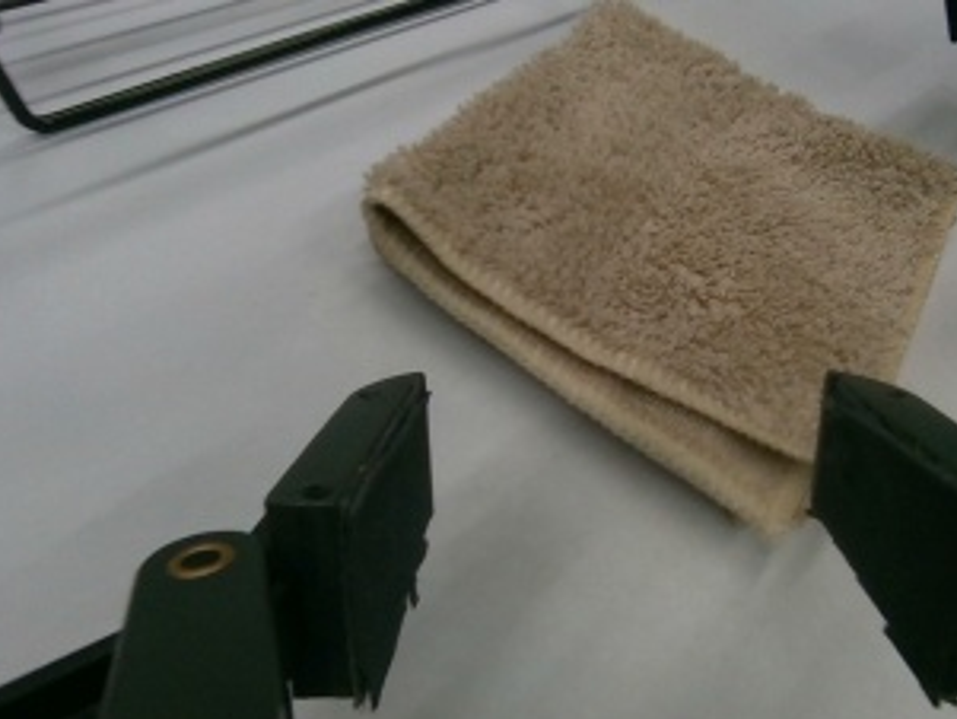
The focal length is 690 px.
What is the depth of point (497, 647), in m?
0.13
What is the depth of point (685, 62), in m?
0.21
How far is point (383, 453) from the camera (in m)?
0.08
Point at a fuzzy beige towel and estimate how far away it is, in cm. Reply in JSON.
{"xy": [659, 227], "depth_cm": 17.6}
